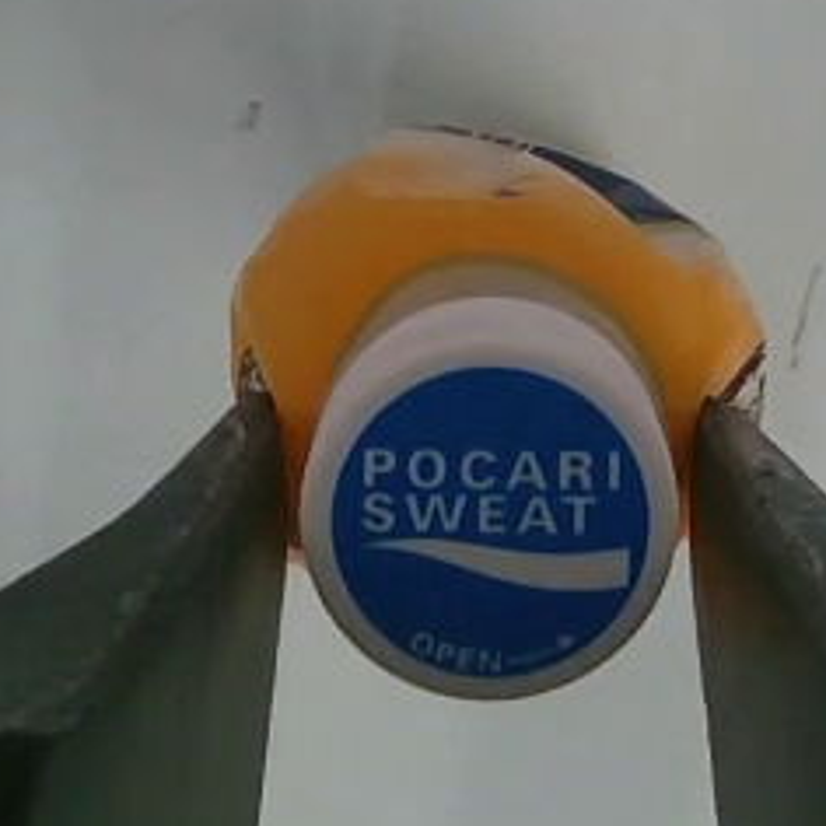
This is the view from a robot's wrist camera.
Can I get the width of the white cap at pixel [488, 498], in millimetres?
Maybe 33 millimetres.
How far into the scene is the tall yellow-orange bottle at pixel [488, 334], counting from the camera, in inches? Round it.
I'd estimate 5 inches.
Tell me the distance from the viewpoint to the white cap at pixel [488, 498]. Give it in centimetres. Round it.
I'd estimate 12 centimetres.
